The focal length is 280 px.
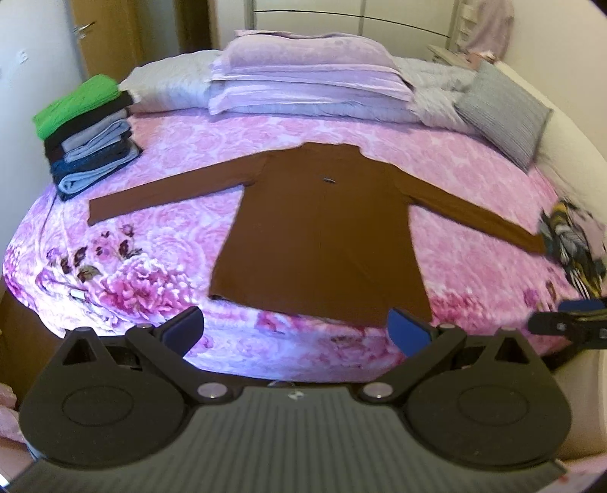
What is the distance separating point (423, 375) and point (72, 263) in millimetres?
739

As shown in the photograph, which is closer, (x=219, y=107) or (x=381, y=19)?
(x=219, y=107)

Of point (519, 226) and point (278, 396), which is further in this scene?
point (519, 226)

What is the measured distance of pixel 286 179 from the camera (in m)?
0.710

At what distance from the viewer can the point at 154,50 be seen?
81.72 inches

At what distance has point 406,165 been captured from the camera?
0.769 metres

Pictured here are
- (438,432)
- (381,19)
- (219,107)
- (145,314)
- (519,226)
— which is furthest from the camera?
(381,19)

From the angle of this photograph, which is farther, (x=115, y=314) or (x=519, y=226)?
(x=519, y=226)

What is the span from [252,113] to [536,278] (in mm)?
1041

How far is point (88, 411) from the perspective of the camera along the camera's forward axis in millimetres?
43

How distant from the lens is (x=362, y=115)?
93.5cm

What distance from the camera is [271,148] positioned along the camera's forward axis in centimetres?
78.9

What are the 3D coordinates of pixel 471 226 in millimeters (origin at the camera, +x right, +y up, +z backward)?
(452, 52, -639)

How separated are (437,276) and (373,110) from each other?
2.190ft

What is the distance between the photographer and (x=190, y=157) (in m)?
0.764

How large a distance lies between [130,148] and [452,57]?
208.1cm

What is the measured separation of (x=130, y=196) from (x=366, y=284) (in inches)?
25.22

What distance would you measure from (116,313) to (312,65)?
0.961 metres

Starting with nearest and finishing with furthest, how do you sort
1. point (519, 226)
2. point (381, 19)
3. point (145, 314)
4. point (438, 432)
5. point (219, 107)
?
point (438, 432)
point (145, 314)
point (519, 226)
point (219, 107)
point (381, 19)

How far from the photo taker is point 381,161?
76.9 cm

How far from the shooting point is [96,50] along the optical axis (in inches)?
54.46

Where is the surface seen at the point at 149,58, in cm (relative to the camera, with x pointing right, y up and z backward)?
(-151.4, 191.7, -211.4)

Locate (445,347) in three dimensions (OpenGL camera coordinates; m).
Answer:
(0.046, -0.032, -0.076)
